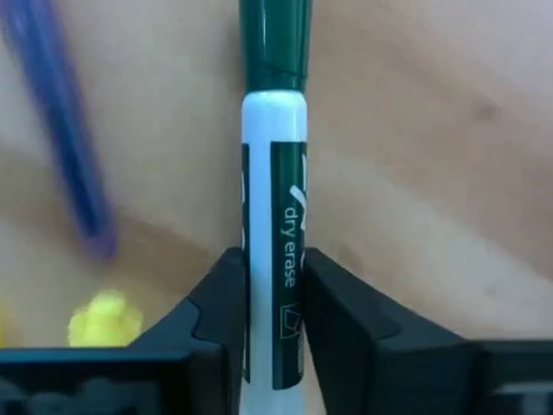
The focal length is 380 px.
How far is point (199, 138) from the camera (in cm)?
10.7
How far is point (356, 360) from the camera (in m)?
0.07
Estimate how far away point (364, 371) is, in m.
0.06
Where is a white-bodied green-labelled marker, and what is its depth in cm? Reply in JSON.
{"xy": [274, 19], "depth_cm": 8.7}
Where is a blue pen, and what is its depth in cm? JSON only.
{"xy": [39, 46], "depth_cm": 9.6}
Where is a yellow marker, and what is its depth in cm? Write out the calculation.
Location: (105, 324)
Endpoints: (72, 318), (142, 318)
Size in pixels = 142 - 72 = 70 px
Actual size ≈ 2.0 cm
Depth = focal length × actual size / size in pixels = 380 × 2.0 / 70 = 10.9 cm
